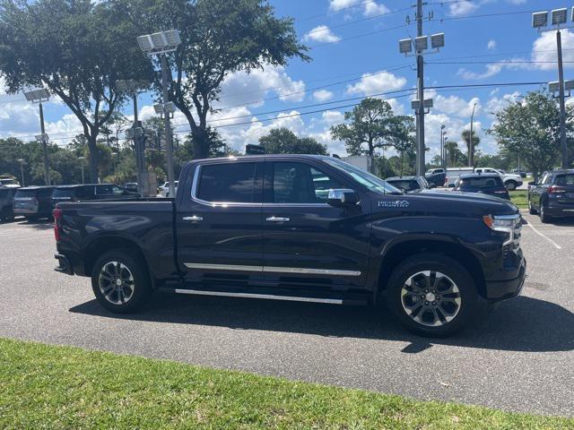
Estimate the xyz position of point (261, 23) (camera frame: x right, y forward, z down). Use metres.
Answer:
(-1.52, 27.56, -11.36)

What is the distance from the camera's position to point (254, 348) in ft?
15.0

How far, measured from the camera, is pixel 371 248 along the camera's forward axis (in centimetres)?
481

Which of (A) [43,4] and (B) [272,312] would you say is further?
(A) [43,4]

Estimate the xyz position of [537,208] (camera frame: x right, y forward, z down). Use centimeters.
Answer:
(820, 1520, -22)

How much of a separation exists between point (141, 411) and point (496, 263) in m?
3.43

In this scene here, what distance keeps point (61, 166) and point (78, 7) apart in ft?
196

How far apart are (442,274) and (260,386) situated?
7.22ft

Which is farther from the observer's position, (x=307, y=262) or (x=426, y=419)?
(x=307, y=262)

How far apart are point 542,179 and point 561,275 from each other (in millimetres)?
9546

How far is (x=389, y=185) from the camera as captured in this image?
18.1 feet

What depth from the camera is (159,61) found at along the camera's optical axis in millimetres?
27531

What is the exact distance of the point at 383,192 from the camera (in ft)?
16.7

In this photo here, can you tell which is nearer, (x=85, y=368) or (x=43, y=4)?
(x=85, y=368)

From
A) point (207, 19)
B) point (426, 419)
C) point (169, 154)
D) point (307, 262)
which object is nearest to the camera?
point (426, 419)

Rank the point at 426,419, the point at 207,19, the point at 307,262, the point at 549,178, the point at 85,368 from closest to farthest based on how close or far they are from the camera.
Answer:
the point at 426,419, the point at 85,368, the point at 307,262, the point at 549,178, the point at 207,19

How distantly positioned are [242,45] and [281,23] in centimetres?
382

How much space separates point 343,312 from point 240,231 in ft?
5.39

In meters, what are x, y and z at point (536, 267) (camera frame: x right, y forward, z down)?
(4.18, 7.78, 0.88)

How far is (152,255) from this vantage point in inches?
223

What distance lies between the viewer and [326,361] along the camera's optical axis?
4188 millimetres

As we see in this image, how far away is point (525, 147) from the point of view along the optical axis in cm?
2580

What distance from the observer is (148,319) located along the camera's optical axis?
5680 millimetres
